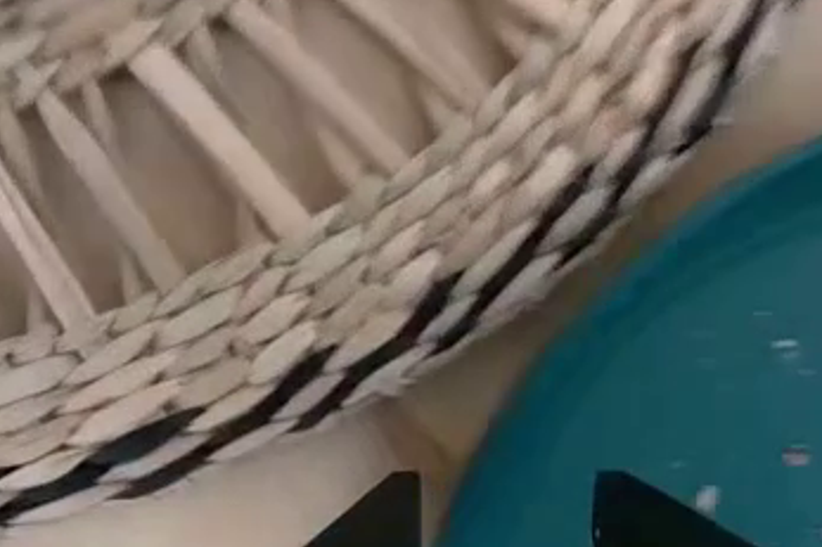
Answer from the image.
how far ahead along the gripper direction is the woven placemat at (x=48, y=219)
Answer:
About 1.7 centimetres.
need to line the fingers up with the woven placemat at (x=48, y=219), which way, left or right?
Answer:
Left.
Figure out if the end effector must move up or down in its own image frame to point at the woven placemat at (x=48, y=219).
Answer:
Up.
